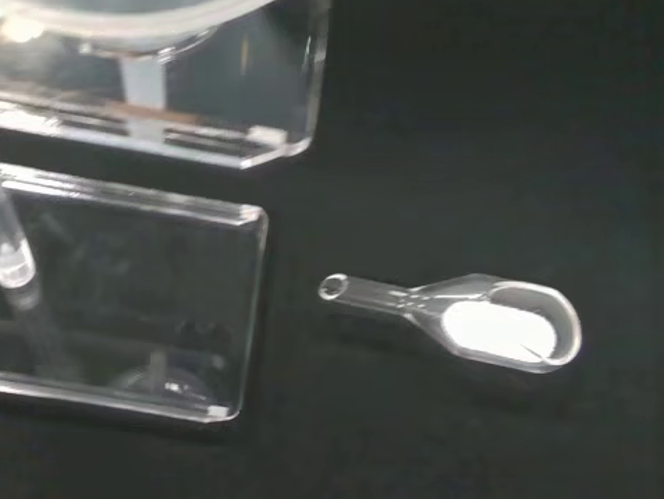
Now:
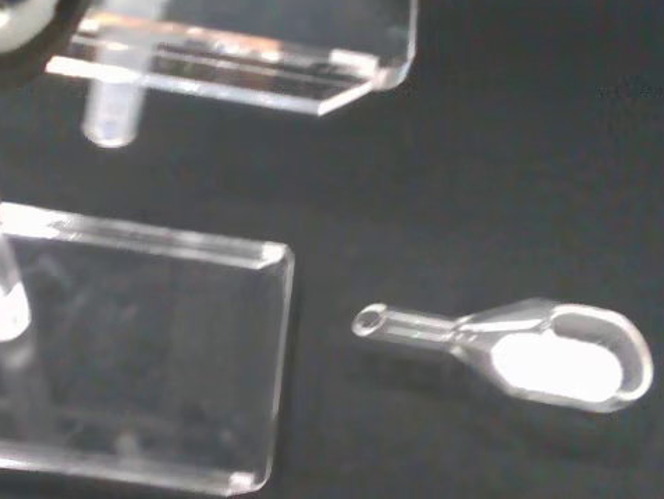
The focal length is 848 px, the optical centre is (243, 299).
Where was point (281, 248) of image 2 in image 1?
[257, 210]
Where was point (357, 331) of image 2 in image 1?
[322, 294]
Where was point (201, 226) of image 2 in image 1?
[186, 188]
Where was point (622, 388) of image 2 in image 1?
[553, 353]
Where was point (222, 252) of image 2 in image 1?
[205, 211]
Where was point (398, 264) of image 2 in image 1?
[367, 231]
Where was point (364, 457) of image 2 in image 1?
[319, 404]
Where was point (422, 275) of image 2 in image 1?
[387, 242]
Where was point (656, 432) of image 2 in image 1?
[580, 393]
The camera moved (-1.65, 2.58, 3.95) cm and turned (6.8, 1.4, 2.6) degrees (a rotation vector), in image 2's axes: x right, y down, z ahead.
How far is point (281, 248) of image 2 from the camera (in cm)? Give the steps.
Same point in image 1: (257, 210)
Lens distortion: small
Corrected for the turn = (257, 210) rotated by (-6.8, -1.4, -2.6) degrees = (234, 311)
Parallax in y = 311 - 248 = 63 px
Pixels from centre = 311 - 299 = 12 px
Depth = (focal length × move down - pixels from centre × move ahead) / parallax = (848 × 2.58 - 12 × 3.95) / 63 = (2187.84 - 47.4) / 63 = 2140.44 / 63 = 34.0 cm
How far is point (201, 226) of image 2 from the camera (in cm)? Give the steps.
Same point in image 1: (186, 188)
Lens distortion: small
Corrected for the turn = (186, 188) rotated by (-6.8, -1.4, -2.6) degrees = (163, 292)
Parallax in y = 292 - 226 = 66 px
Pixels from centre = 292 - 299 = -7 px
Depth = (focal length × move down - pixels from centre × move ahead) / parallax = (848 × 2.58 - (-7) × 3.95) / 66 = (2187.84 - (-27.65)) / 66 = 2215.49 / 66 = 33.6 cm
